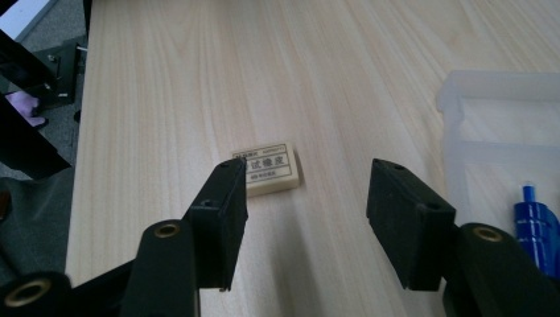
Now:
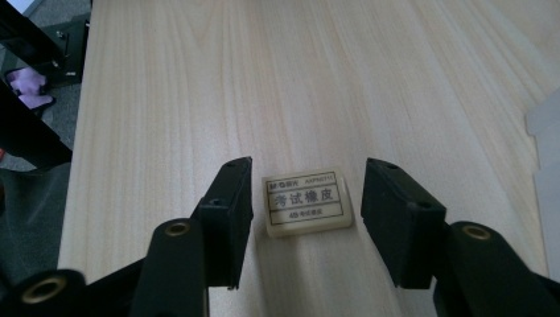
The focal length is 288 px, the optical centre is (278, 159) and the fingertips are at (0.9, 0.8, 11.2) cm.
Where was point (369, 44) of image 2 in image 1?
[317, 48]
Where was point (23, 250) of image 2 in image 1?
[30, 242]
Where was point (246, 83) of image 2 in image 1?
[219, 84]
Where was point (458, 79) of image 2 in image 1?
[387, 72]
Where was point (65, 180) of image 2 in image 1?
[68, 181]
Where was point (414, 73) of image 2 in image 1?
[352, 69]
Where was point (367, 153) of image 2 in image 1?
[315, 132]
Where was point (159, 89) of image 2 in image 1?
[147, 91]
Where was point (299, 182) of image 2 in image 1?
[258, 152]
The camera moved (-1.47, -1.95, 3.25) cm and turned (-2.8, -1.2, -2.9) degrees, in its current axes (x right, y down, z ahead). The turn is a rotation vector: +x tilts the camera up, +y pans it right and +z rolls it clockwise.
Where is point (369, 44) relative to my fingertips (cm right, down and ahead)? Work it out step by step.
In image 1: (317, 48)
Lens distortion: small
Without the rotation = (317, 48) rotated by (2.8, 1.2, 2.9) degrees = (330, 33)
Disparity in x = 330 - 369 = -39 px
Pixels from centre = 330 - 278 = 52 px
Depth = (focal length * move right - pixels from centre * move ahead) / disparity = (288 * (-1.47) - 52 * 3.25) / (-39) = (-423.36 - 169) / (-39) = -592.36 / (-39) = 15.2 cm
Right of the camera = (x - centre x) * depth / focal length = (369 - 278) * 15.2 / 288 = 4.8 cm
Down from the camera = (y - centre y) * depth / focal length = (44 - 159) * 15.2 / 288 = -6.1 cm
From the fingertips = (right, down, depth) - fingertips = (4.8, -6.1, 15.2) - (0.9, 0.8, 11.2) = (3.9, -6.9, 4.0) cm
Between the fingers? no
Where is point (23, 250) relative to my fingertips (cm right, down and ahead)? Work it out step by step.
In image 1: (30, 242)
Lens distortion: small
Without the rotation = (30, 242) rotated by (2.8, 1.2, 2.9) degrees = (40, 214)
Disparity in y = 214 - 250 = -36 px
Pixels from centre = 214 - 159 = 55 px
Depth = (focal length * move down - pixels from centre * move ahead) / disparity = (288 * (-1.95) - 55 * 3.25) / (-36) = (-561.6 - 178.75) / (-36) = -740.35 / (-36) = 20.6 cm
Right of the camera: about -18.5 cm
Down from the camera: about 6.6 cm
From the fingertips = (right, down, depth) - fingertips = (-18.5, 6.6, 20.6) - (0.9, 0.8, 11.2) = (-19.4, 5.8, 9.4) cm
Between the fingers? no
